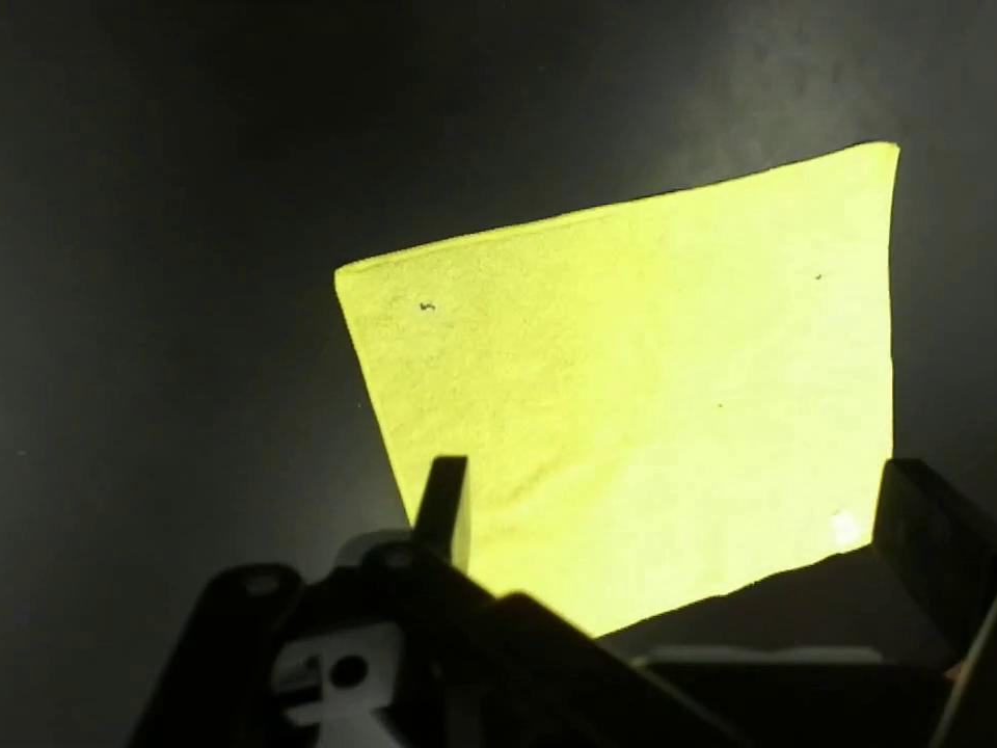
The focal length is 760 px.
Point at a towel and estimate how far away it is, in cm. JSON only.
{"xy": [653, 365], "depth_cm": 49.8}
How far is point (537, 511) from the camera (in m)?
0.517
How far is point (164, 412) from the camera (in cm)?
42.4
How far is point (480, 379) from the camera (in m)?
0.468
